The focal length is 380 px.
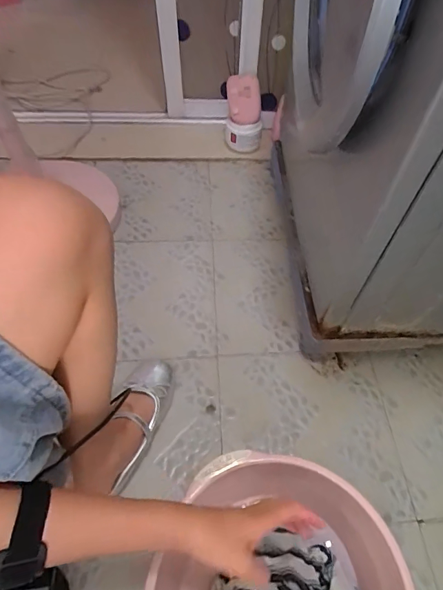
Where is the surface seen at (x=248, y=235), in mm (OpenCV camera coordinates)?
(68, -143, 920)

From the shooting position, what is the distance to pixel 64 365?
0.370m

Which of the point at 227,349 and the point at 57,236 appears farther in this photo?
the point at 227,349

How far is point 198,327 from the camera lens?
789 millimetres

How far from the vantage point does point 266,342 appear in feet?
2.523

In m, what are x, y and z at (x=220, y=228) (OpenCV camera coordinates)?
(0.002, -0.161, 0.935)

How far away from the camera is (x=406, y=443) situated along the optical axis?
0.661 metres

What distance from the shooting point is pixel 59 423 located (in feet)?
1.231

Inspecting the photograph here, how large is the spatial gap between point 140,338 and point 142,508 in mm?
435

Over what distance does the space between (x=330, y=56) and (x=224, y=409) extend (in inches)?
22.10

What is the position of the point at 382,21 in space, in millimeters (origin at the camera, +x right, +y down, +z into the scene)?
(140, -237, 324)

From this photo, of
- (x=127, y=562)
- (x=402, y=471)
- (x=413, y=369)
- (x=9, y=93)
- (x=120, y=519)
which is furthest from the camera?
(x=9, y=93)

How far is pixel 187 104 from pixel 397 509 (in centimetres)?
111.2

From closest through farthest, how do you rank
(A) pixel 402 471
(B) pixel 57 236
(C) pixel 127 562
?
(B) pixel 57 236 < (C) pixel 127 562 < (A) pixel 402 471

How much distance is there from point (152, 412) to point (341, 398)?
342mm

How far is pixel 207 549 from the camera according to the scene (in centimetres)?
35.6

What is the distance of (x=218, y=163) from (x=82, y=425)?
2.779ft

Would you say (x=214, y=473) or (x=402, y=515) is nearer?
(x=214, y=473)

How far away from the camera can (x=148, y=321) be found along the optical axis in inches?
31.27

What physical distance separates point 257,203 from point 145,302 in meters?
0.398

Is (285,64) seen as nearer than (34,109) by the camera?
Yes

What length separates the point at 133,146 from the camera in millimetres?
1092

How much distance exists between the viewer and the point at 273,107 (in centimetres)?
108.9
